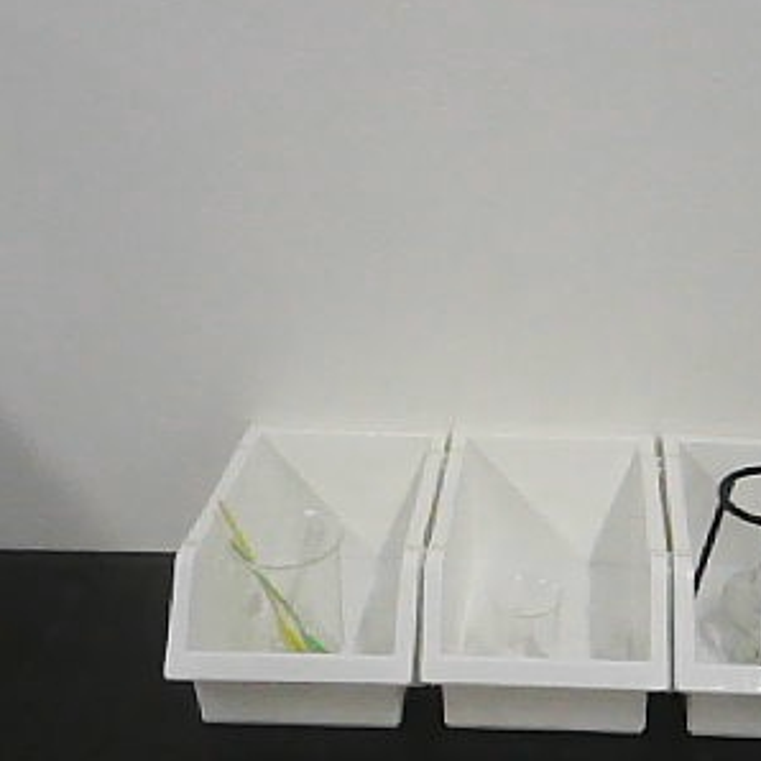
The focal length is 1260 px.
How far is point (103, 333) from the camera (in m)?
0.938
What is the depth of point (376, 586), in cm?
96.4
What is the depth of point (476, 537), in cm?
98.4
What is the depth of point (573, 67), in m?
0.847
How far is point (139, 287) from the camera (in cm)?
92.4
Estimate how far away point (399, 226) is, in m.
0.897
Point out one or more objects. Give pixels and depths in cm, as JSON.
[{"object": "small clear glass beaker", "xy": [527, 606], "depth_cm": 92.8}]
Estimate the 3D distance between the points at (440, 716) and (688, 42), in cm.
47.3
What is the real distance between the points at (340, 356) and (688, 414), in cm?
26.5
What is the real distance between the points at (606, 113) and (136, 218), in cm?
34.5
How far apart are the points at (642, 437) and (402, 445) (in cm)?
18.3
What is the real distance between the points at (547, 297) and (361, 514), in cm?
22.7
